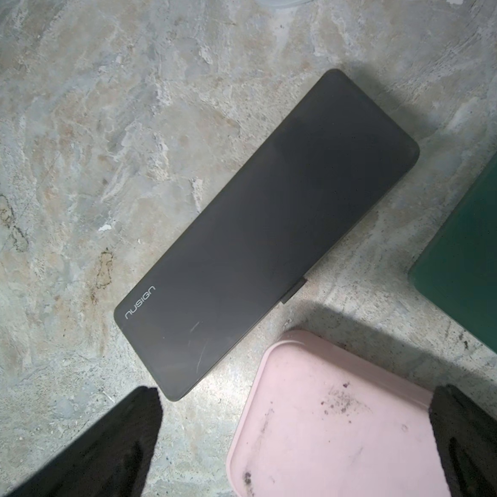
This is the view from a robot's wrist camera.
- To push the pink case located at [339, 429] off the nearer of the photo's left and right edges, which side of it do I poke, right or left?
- Left
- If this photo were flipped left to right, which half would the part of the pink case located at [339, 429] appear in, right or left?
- Left
